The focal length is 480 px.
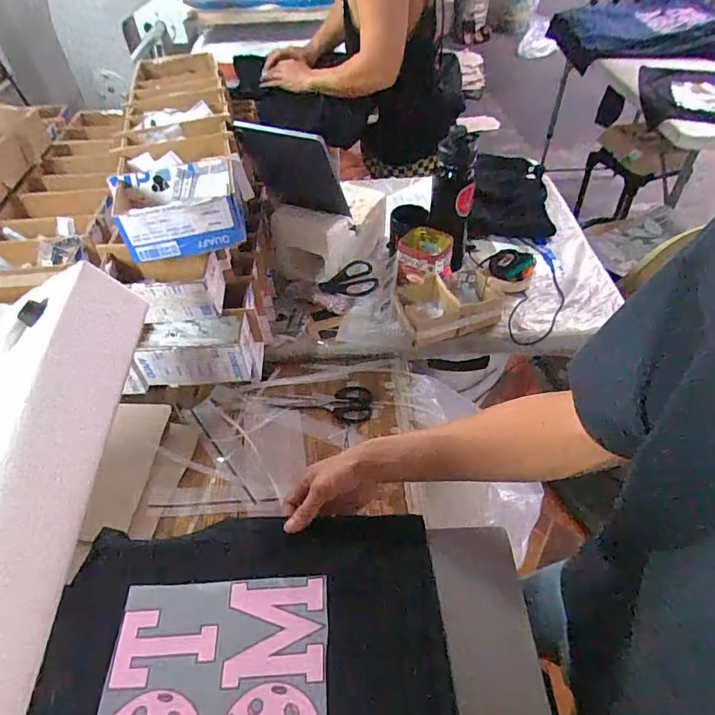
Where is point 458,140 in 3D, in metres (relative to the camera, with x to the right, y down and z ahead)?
(0.168, -0.360, 0.798)

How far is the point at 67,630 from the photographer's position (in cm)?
47.4

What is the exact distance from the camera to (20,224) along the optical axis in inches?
29.59

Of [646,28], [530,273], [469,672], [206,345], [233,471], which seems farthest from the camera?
[646,28]

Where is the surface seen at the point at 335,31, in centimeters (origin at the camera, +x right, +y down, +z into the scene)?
(-5.9, -88.7, 131.0)

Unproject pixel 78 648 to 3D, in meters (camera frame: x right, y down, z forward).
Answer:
(-0.274, 0.285, 0.472)

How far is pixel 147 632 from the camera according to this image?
1.595ft

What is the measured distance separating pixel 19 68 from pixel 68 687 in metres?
1.411

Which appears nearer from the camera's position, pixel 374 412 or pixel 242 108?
pixel 374 412

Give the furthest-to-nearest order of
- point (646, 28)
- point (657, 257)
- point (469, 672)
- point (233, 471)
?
point (646, 28) → point (657, 257) → point (233, 471) → point (469, 672)

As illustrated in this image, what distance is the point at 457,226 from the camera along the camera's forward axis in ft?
3.345

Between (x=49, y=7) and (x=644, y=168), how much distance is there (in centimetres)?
193.7

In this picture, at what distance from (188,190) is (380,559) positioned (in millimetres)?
559

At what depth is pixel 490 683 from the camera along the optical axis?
450 millimetres

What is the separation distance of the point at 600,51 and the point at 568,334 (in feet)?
5.793

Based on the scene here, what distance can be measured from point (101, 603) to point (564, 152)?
2.785 meters

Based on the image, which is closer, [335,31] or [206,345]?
[206,345]

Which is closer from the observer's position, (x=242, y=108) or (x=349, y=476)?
(x=349, y=476)

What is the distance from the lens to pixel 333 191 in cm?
94.3

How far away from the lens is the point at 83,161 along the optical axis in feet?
2.947

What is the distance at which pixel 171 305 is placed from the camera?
2.179 feet

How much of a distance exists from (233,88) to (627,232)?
4.211ft

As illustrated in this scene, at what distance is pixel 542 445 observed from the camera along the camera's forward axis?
1.449 ft
